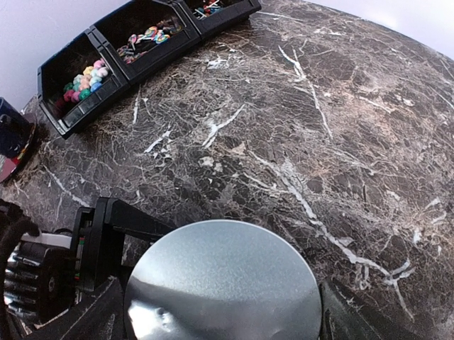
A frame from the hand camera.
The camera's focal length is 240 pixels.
### Relative to where the hand is now, is the dark blue cup left or right?
left

### how far till the fingertips are even with the dark blue cup
I need it in millimeters. Number only.
249

### Work out whether, in its camera frame, the gripper shifts up or down to point straight at the dark blue cup.
up

